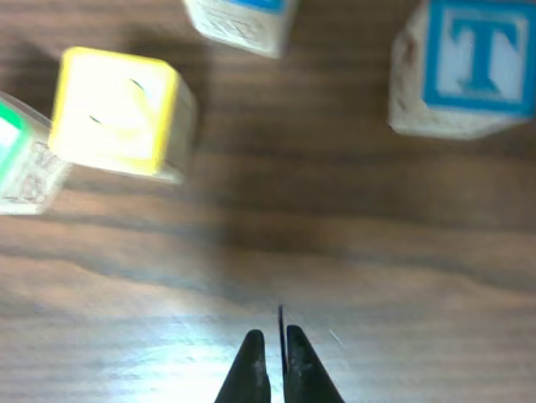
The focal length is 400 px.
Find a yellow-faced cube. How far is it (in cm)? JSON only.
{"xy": [124, 123], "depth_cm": 10.6}
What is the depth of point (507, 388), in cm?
13.6
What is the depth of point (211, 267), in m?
0.138
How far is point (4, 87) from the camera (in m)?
0.139
